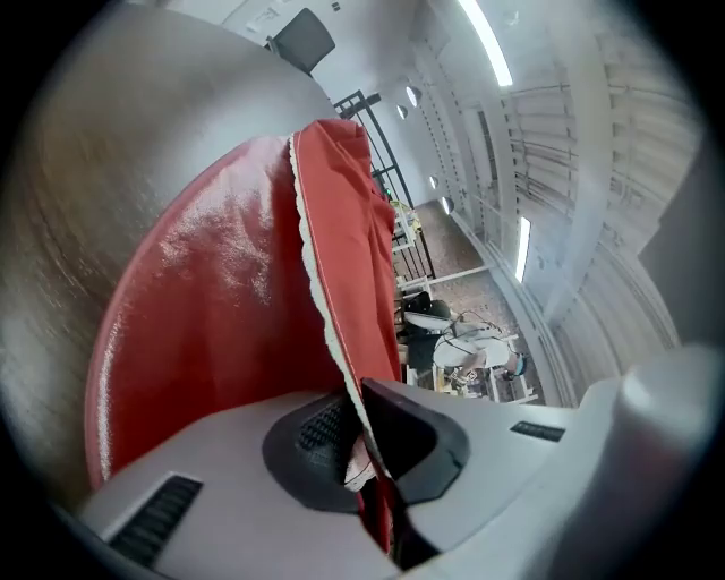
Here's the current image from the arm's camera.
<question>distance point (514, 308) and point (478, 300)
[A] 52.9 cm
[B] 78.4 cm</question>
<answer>B</answer>
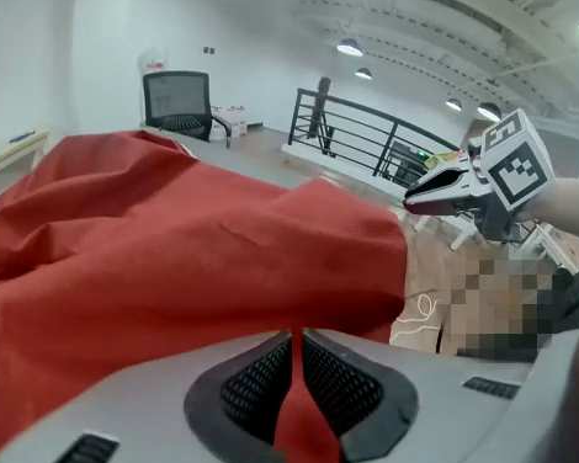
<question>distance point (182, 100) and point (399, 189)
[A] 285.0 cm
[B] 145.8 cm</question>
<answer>A</answer>
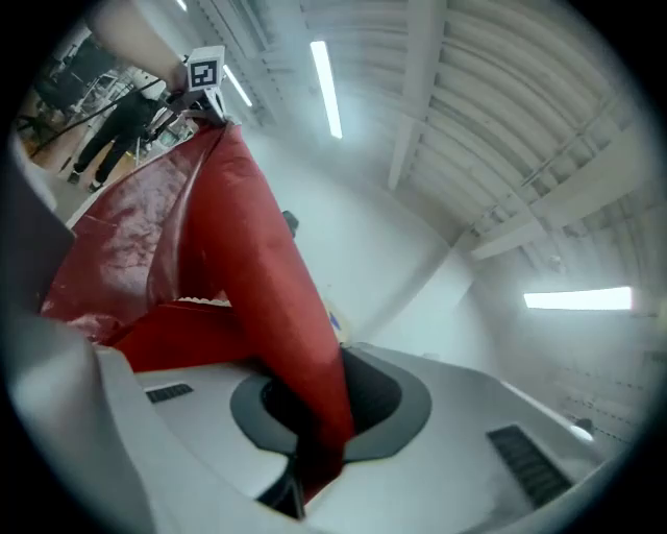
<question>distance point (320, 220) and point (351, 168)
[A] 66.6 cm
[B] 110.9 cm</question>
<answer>B</answer>
